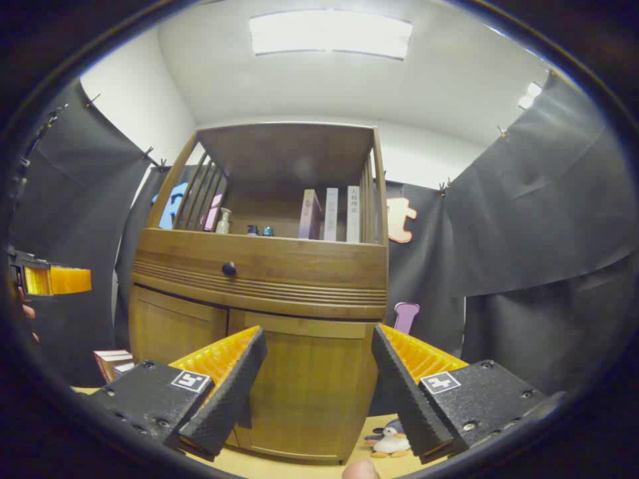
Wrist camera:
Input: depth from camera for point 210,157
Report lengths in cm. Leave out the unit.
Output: 65.6
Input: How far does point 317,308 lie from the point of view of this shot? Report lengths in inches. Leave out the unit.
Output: 12.6
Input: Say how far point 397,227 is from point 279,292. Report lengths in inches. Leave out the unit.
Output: 30.9
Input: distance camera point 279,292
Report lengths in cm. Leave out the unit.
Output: 33.2
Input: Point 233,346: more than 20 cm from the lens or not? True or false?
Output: false
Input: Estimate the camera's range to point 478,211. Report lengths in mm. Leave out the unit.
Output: 707
